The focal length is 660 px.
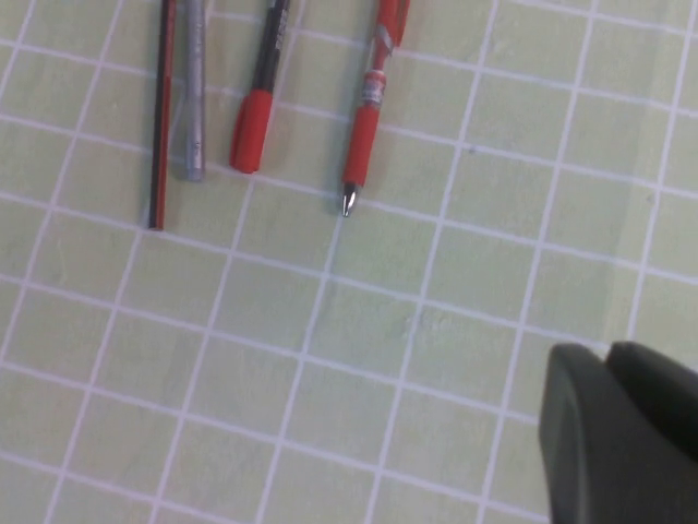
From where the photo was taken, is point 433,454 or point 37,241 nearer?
point 433,454

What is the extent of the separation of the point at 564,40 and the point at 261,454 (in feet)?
0.82

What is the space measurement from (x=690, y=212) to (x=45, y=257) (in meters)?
0.31

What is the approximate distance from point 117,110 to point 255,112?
0.07 m

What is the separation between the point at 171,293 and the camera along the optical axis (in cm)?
32.3

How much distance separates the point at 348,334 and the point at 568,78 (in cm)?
16.6

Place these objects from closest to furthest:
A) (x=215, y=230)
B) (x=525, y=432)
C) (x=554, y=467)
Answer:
(x=554, y=467)
(x=525, y=432)
(x=215, y=230)

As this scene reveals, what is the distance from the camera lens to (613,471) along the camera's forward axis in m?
0.08

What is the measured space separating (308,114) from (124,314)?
0.443ft

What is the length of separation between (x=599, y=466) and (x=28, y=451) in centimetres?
30.3

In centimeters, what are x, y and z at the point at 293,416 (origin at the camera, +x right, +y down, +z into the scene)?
(-2.2, 6.9, 31.0)

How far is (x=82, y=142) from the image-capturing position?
13.35 inches

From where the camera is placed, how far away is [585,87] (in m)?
0.33

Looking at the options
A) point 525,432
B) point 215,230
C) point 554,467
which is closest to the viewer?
point 554,467

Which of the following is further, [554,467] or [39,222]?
[39,222]

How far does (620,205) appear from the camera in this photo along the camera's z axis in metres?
0.32

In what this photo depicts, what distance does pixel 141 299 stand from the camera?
324 millimetres

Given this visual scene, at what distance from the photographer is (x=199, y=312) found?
0.32 m

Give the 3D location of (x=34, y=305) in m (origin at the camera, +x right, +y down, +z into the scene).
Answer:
(-0.150, 0.018, 0.326)

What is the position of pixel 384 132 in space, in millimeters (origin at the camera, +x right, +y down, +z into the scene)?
(22, -69, 330)

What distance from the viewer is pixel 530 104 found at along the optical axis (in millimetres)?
326

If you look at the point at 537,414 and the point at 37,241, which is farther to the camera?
the point at 37,241

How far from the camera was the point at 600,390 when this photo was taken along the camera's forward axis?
0.10 metres
